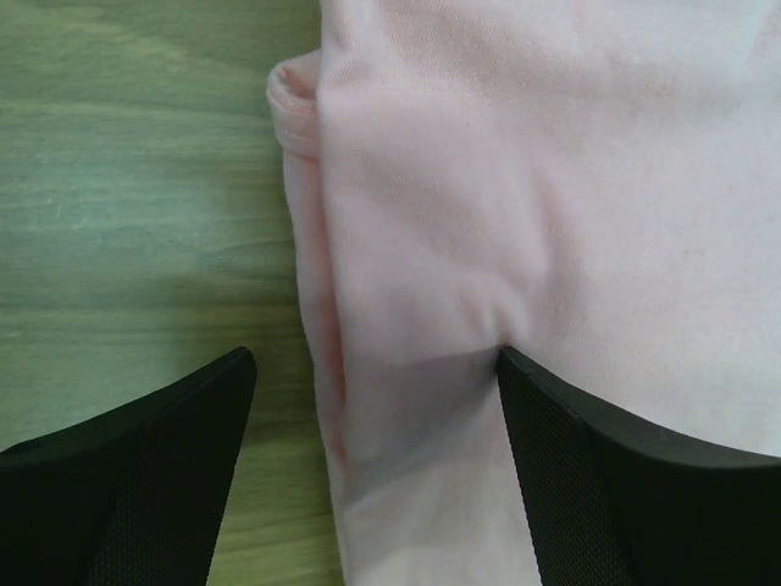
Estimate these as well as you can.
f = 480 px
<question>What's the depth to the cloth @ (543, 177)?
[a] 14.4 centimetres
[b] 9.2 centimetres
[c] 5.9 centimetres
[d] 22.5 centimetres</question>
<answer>[a] 14.4 centimetres</answer>
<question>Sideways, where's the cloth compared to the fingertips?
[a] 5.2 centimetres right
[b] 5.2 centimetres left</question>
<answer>[a] 5.2 centimetres right</answer>
